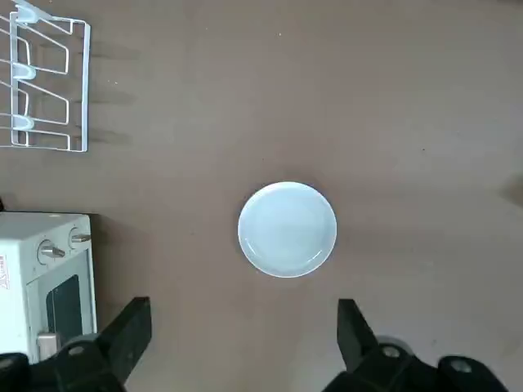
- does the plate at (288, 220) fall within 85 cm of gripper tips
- Yes.
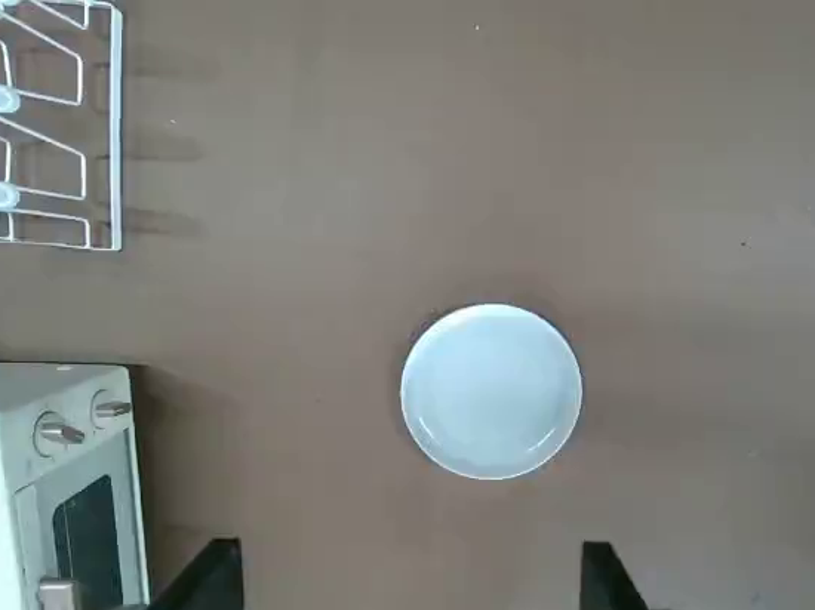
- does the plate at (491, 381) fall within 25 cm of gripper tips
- No.
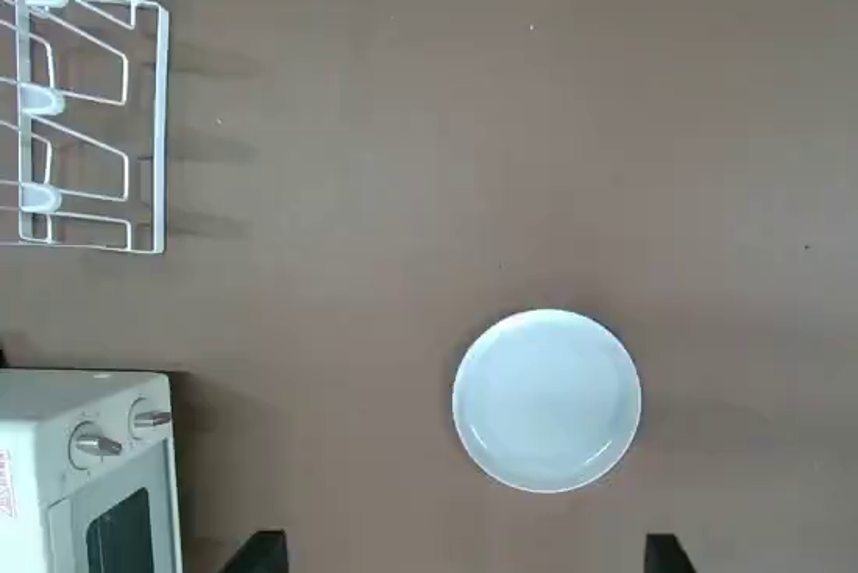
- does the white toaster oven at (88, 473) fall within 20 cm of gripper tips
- No.
